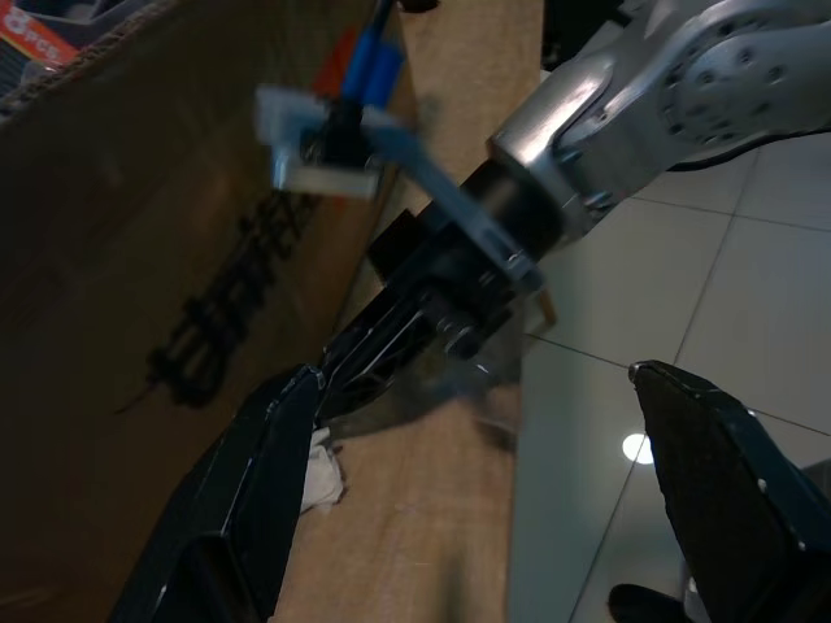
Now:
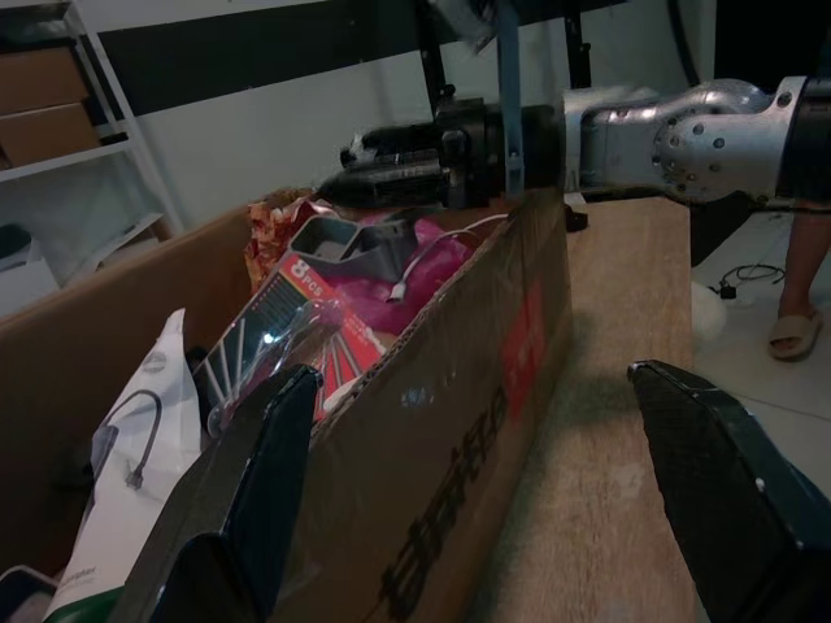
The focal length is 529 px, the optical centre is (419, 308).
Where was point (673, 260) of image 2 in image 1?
[526, 31]
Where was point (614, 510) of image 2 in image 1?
hidden
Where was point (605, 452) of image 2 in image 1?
hidden
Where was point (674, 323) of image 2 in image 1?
[522, 95]
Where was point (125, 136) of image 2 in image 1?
out of view
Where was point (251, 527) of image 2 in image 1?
on the gripper
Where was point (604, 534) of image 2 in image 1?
hidden
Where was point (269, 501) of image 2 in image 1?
on the gripper
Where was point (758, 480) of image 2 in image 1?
on the gripper
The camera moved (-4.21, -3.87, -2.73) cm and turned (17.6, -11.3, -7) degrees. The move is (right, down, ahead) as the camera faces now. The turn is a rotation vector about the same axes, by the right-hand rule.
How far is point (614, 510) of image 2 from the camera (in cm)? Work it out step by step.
Match in image 1: hidden, so can't triangulate
Depth by eye ≈ 31.2 cm
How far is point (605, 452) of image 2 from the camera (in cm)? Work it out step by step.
Match in image 1: hidden, so can't triangulate
Depth by eye ≈ 35.3 cm
